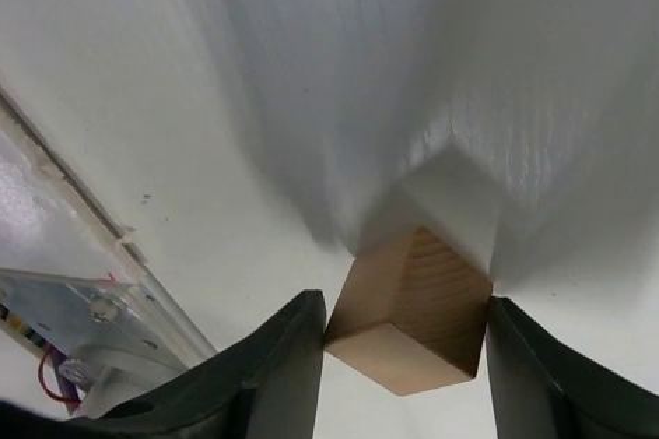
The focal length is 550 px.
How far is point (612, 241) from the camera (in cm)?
12.8
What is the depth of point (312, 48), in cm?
10.8
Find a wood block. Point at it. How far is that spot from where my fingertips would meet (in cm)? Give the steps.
Where the fingertips would meet: at (401, 307), depth ≈ 14.9 cm
Wood block: at (406, 326), depth ≈ 12.5 cm
Forward = object depth - fingertip depth = 12.5 - 14.9 = -2.4 cm
Right of the fingertips ≈ 0.2 cm
Down from the fingertips ≈ 0.1 cm
Distance = √(forward² + right² + down²) = √((-2.4)² + 0.2² + 0.1²) = 2.4 cm
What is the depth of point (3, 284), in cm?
21.6
